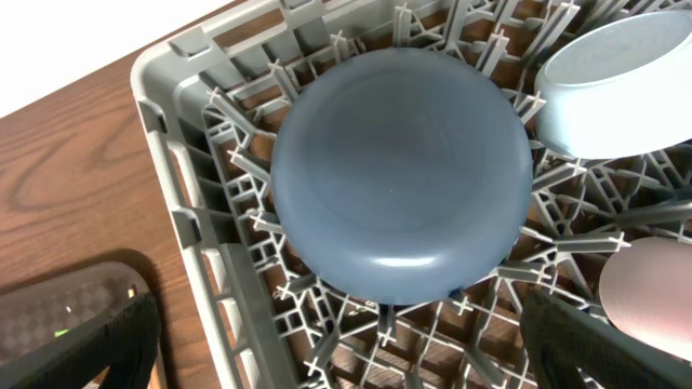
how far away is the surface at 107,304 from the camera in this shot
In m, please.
~0.348 m
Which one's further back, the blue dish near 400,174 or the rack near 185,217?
the rack
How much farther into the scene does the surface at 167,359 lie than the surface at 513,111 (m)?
~0.095 m
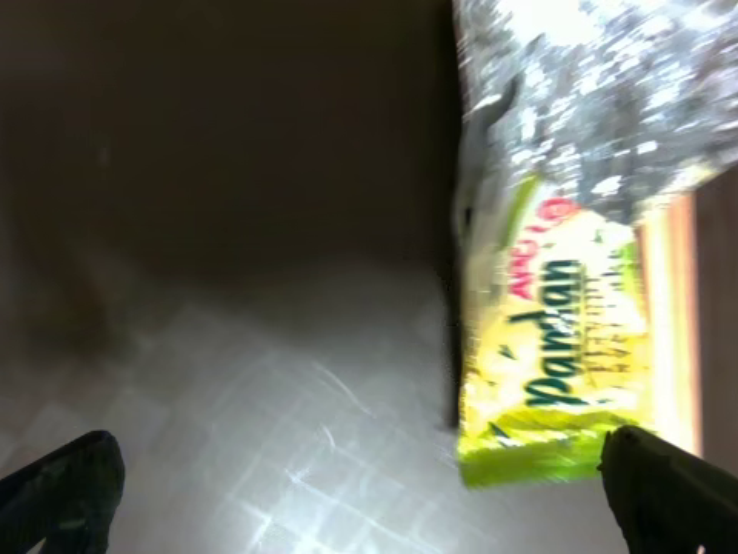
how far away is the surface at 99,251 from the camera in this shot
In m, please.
~0.121 m
